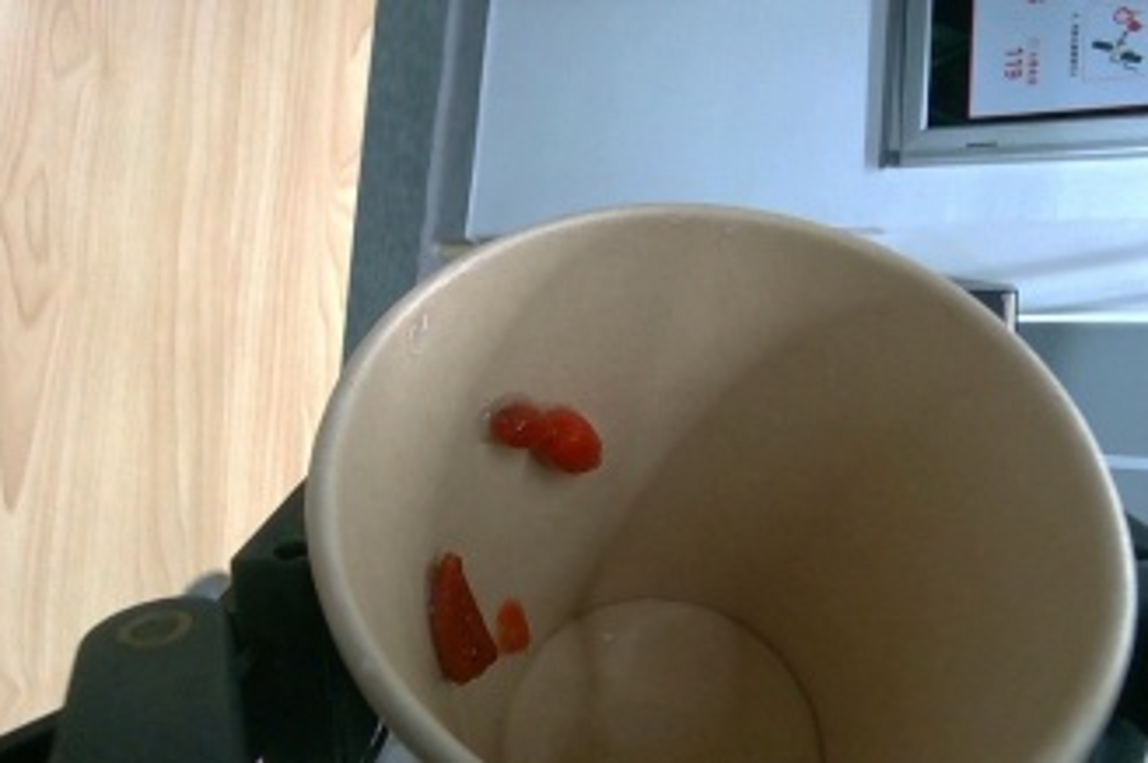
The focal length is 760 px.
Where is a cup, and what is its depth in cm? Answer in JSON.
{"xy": [841, 488], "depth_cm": 11.1}
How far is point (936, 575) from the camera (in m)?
0.092
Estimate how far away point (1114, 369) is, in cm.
183.9
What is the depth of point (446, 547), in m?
0.099
